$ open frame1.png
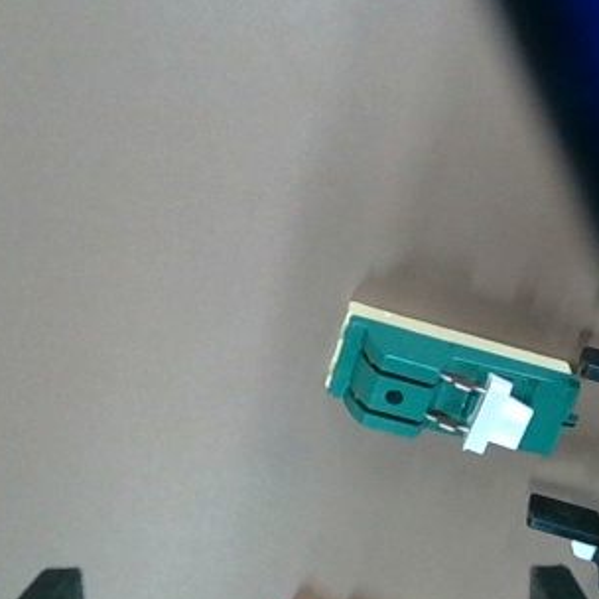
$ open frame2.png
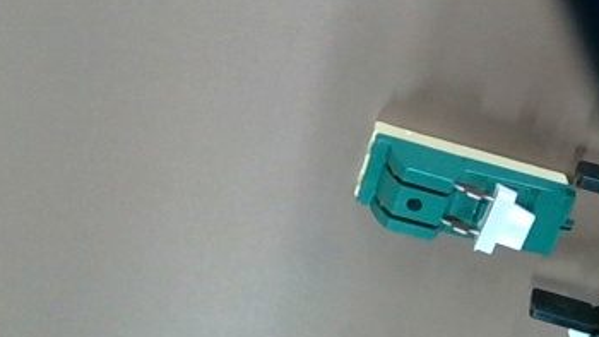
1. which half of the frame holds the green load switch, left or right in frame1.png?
right
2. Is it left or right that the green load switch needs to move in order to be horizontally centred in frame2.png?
left
